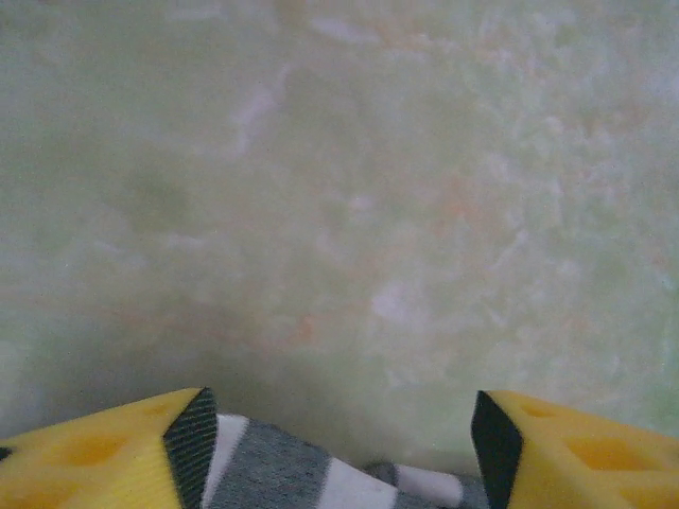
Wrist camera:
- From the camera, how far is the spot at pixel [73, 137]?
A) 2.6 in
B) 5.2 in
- B
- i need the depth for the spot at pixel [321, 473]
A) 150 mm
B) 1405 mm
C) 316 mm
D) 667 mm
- A
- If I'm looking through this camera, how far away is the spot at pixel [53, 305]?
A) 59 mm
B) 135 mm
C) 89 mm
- B
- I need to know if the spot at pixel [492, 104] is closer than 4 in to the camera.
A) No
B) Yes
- A
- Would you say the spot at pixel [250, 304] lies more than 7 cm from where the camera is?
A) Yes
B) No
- A
